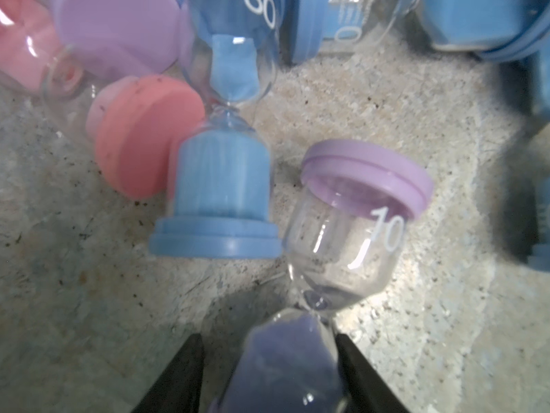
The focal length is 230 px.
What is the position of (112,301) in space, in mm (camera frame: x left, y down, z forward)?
(71, 39, 98)

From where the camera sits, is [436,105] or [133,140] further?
[436,105]

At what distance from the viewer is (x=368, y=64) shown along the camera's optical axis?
0.12 metres

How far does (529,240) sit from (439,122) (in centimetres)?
6.4

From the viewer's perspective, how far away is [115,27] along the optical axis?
0.276 ft

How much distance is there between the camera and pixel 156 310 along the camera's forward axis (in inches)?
3.89

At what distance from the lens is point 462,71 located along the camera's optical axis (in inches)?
4.60

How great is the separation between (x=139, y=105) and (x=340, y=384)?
10.1cm

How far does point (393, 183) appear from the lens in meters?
0.07

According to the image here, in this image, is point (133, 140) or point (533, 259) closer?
point (133, 140)

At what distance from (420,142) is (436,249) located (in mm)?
47

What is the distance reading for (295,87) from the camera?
0.11 metres

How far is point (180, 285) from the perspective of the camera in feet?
0.33

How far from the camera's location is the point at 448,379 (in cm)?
10.2

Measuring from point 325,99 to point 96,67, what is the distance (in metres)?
0.10

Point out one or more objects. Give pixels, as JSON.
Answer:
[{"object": "purple hourglass", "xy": [353, 243]}]

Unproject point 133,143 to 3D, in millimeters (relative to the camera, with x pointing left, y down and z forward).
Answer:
(44, -18, 71)
